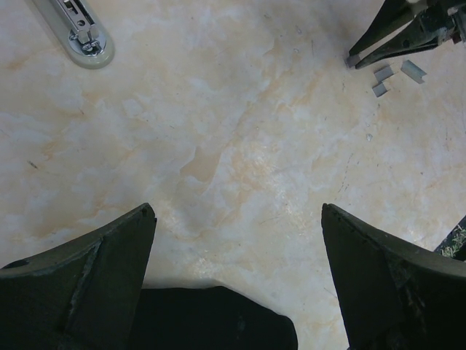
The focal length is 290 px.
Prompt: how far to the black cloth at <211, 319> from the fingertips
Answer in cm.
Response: around 13.6 cm

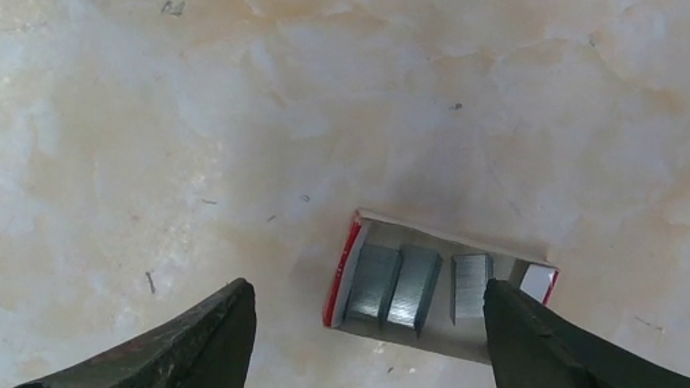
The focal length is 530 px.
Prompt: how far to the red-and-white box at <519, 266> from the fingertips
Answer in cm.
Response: around 5.8 cm

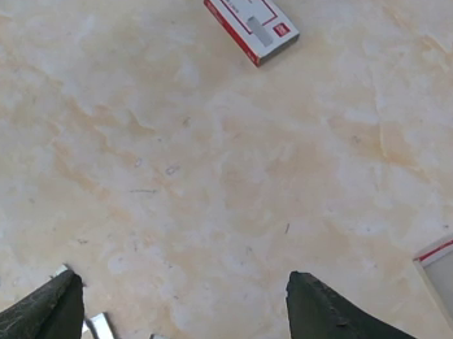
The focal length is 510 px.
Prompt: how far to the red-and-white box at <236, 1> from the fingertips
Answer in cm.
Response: around 29.2 cm

